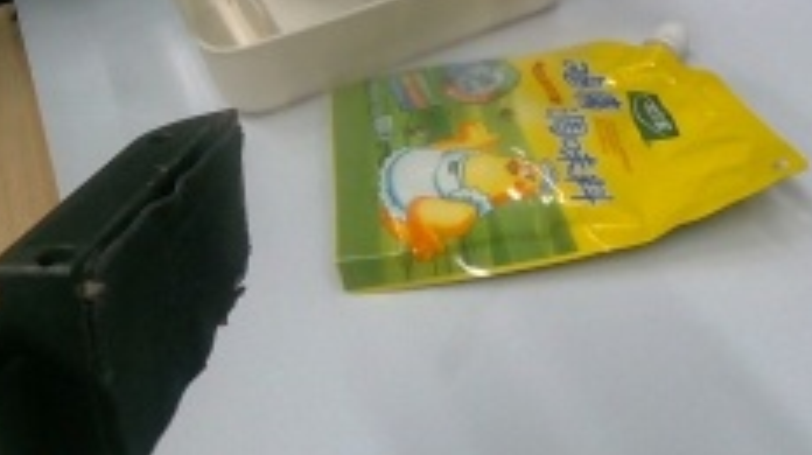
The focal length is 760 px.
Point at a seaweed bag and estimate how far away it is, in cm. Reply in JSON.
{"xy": [530, 162], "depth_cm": 34.2}
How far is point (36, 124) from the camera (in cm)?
44.3
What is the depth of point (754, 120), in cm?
35.7
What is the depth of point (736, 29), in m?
0.445
